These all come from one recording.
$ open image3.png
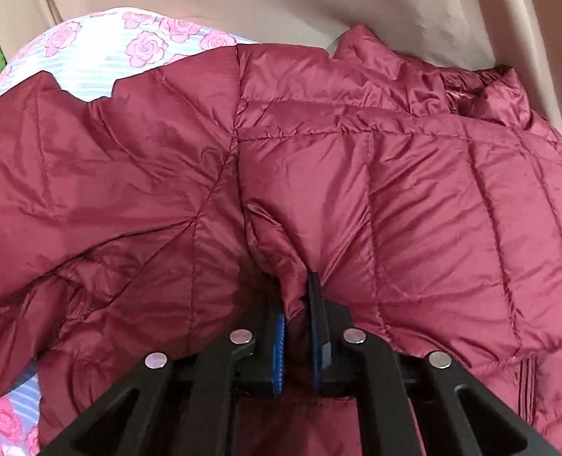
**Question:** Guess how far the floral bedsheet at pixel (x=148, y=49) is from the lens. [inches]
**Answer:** 7.4 inches

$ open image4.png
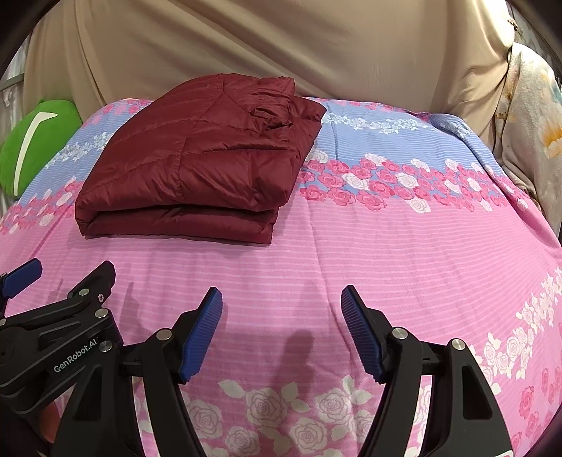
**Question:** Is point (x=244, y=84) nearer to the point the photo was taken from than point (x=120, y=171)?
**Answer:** no

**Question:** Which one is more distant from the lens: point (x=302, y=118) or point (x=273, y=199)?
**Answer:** point (x=302, y=118)

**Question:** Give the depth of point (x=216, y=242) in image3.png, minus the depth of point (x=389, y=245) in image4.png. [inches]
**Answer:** -1.5 inches

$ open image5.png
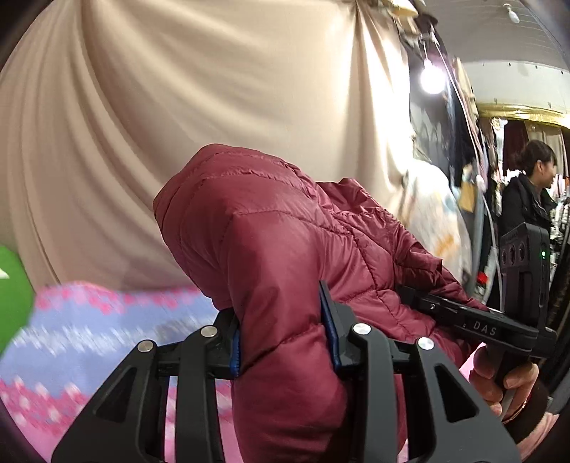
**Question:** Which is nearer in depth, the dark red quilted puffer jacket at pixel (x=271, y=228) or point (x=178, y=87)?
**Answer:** the dark red quilted puffer jacket at pixel (x=271, y=228)

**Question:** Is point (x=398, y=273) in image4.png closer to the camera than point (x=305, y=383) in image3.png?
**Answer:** no

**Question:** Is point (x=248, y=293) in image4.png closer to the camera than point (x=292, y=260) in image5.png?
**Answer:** no

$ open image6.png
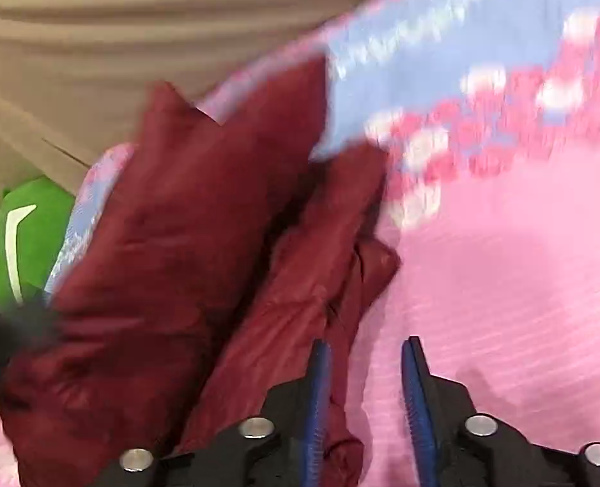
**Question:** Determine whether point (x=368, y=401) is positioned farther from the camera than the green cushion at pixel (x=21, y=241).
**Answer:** no

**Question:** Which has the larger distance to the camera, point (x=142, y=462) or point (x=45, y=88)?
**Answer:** point (x=45, y=88)

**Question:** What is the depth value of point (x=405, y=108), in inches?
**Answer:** 12.0 inches

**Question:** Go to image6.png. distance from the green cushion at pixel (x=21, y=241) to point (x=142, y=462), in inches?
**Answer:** 40.0 inches

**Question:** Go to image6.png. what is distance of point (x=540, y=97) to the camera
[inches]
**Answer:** 8.6 inches

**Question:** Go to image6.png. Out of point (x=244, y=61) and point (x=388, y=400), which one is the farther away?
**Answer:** point (x=244, y=61)

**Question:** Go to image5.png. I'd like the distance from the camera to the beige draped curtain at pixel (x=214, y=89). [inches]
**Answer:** 15.9 inches

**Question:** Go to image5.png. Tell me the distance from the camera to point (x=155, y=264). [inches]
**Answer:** 19.3 inches

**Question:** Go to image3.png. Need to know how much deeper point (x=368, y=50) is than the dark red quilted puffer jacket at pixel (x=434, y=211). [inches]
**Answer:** 1.7 inches

